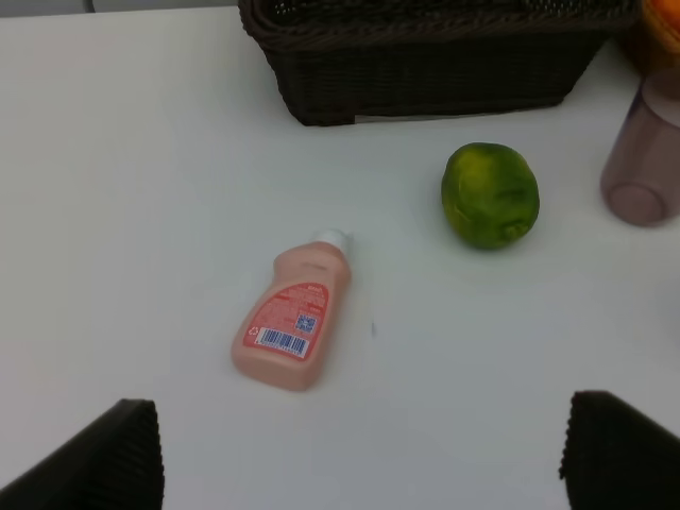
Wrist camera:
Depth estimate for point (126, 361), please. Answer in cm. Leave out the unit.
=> 39.5
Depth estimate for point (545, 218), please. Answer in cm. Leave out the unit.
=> 47.0
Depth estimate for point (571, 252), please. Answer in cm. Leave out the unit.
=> 45.1
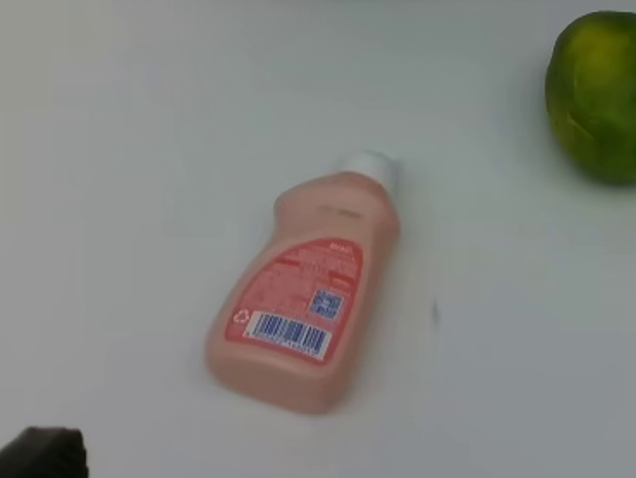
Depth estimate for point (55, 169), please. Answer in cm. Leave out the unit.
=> 47.1
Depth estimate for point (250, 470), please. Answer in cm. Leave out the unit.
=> 38.7
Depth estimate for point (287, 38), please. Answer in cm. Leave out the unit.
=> 51.1
